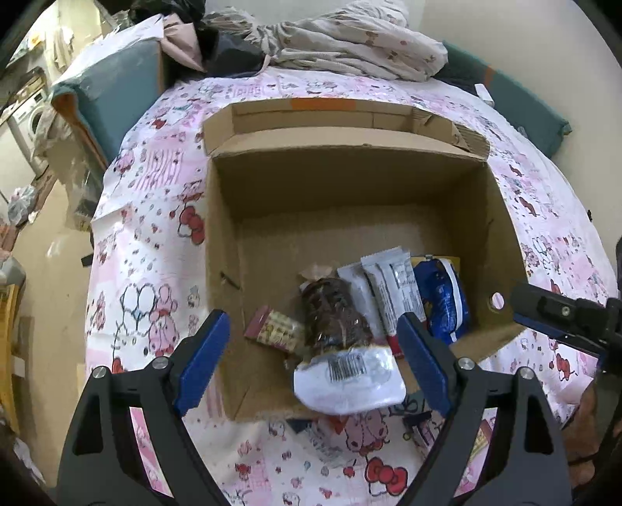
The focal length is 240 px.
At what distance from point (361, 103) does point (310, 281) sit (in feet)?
0.907

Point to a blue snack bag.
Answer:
(443, 300)

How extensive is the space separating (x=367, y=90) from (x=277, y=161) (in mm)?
600

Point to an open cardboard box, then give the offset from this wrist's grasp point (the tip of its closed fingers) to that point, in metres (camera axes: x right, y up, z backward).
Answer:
[502,218], offset (0.203, 0.068, -0.065)

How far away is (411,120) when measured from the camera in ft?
1.087

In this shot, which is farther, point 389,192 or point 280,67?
point 280,67

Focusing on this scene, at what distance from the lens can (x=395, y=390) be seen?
127mm

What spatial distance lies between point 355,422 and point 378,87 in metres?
0.825

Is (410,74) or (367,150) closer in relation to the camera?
(367,150)

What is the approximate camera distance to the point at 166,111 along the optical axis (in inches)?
17.31

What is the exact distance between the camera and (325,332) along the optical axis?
0.169 meters

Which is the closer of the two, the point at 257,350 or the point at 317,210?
the point at 257,350

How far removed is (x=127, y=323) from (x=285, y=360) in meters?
0.188

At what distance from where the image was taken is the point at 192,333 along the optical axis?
8.46 inches

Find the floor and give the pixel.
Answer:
(43, 249)

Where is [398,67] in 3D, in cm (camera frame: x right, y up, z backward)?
(34.0, 71.8, -70.2)

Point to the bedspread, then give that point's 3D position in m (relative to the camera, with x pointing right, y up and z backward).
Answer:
(148,249), at (-0.212, 0.000, -0.257)

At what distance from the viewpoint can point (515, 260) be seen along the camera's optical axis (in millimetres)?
183

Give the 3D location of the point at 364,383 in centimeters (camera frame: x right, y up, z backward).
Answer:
(3.3, -8.4, -13.2)

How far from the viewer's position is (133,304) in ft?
0.713

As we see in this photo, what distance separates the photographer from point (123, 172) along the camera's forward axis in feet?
1.067

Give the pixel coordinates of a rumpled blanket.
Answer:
[350,43]

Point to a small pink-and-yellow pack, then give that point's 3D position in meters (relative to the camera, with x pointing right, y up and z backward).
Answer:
(274, 323), at (-0.035, -0.069, -0.214)
